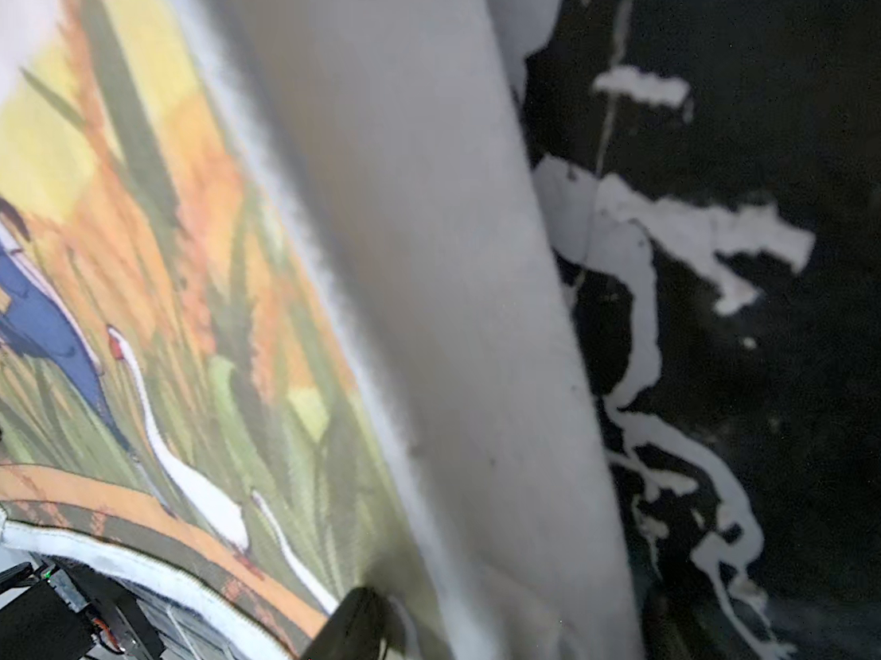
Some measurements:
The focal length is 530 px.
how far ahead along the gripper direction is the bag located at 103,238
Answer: 18 mm
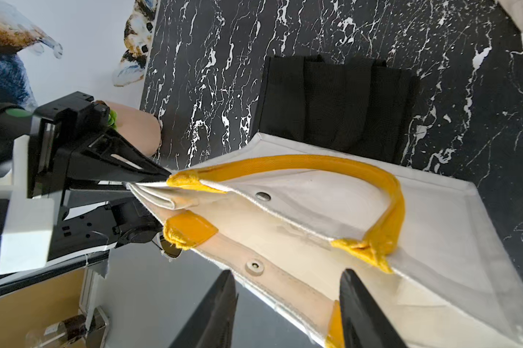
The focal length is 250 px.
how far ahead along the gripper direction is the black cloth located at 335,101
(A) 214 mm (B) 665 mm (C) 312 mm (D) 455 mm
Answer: (C) 312 mm
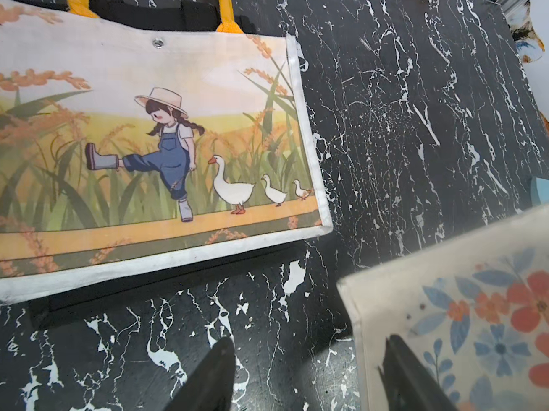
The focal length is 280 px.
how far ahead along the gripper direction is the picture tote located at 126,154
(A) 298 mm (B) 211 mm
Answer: (B) 211 mm
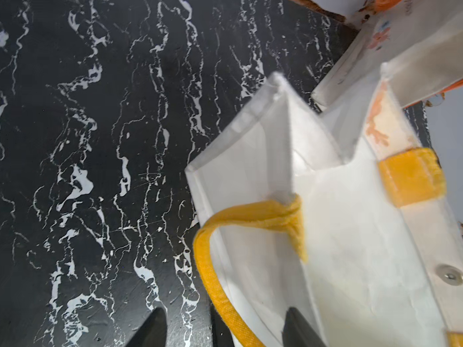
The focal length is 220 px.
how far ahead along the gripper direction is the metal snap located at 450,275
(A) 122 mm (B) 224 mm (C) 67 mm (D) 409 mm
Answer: (C) 67 mm
